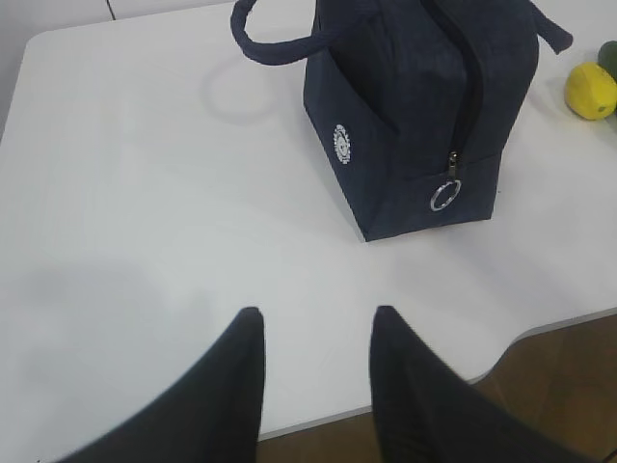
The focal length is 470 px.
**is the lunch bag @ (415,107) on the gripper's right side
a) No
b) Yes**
b

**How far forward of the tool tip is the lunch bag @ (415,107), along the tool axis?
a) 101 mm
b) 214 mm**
b

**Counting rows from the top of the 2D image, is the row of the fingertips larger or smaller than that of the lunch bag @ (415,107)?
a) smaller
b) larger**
b

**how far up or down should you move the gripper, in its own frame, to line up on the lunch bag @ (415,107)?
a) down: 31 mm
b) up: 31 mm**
b

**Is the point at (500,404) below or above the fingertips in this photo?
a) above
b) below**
b

